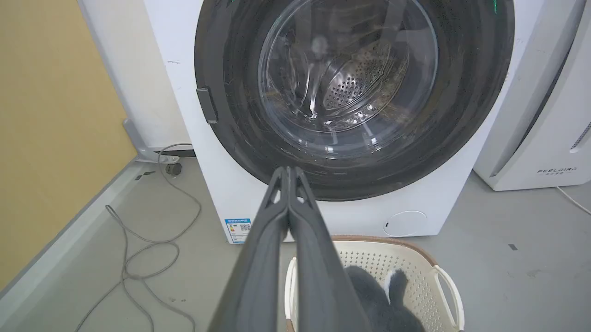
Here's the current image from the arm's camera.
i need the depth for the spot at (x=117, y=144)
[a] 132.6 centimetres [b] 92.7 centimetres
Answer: b
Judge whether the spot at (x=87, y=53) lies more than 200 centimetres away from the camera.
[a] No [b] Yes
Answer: a
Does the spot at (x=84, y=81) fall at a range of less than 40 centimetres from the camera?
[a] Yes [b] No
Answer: b
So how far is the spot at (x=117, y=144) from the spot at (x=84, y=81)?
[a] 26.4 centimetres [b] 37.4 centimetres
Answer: a
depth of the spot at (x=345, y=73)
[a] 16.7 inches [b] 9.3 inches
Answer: a
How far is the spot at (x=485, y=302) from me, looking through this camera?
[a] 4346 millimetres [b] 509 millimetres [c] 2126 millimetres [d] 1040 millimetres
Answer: b
